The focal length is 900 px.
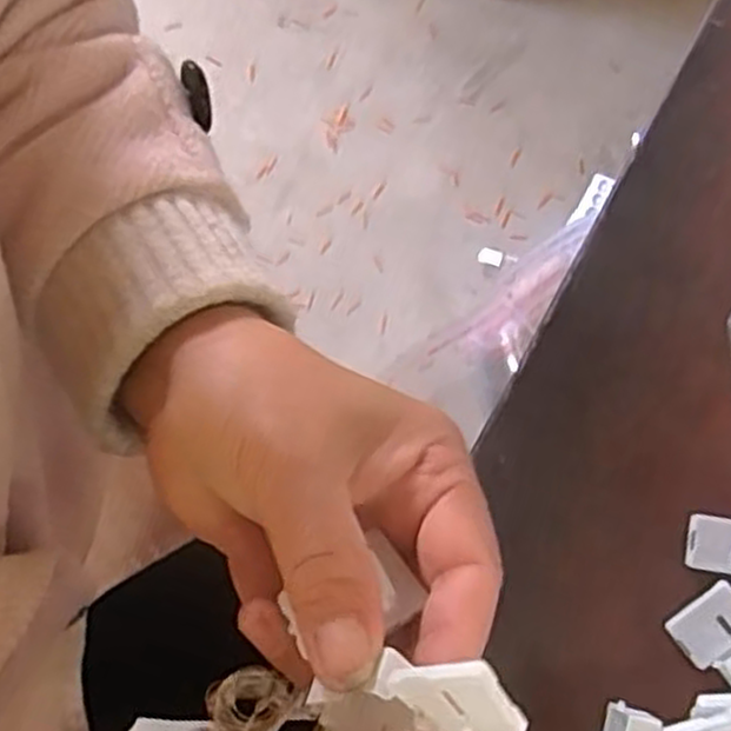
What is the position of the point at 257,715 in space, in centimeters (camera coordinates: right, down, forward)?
(-2.9, 9.4, 24.0)

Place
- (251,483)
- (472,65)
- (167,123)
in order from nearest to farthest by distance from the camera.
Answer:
(251,483)
(167,123)
(472,65)

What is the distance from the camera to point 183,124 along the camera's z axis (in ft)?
1.050

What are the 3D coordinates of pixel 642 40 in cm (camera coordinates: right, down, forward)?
(35.4, -41.6, 115.1)

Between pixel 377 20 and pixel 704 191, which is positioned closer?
pixel 704 191

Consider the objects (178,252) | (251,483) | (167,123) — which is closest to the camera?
(251,483)

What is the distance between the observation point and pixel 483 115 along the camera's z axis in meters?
1.133

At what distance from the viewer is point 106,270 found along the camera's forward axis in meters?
0.278

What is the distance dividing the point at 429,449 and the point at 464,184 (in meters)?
0.909

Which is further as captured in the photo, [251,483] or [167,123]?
[167,123]

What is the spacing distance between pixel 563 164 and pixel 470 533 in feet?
3.169

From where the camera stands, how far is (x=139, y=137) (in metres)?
0.304

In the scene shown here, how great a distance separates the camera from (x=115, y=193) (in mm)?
287

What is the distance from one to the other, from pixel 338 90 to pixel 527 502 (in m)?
0.932

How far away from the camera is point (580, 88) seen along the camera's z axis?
3.704 ft

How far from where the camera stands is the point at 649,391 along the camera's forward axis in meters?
0.333

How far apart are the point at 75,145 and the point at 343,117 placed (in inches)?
34.85

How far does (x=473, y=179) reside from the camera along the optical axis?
111.8 centimetres

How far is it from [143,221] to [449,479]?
0.414 ft

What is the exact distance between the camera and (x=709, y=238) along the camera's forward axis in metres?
0.344

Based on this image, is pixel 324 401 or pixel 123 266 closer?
pixel 324 401

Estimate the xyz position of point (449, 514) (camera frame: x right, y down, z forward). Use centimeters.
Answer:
(2.2, 4.0, 23.9)

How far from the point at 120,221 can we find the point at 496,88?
932 mm
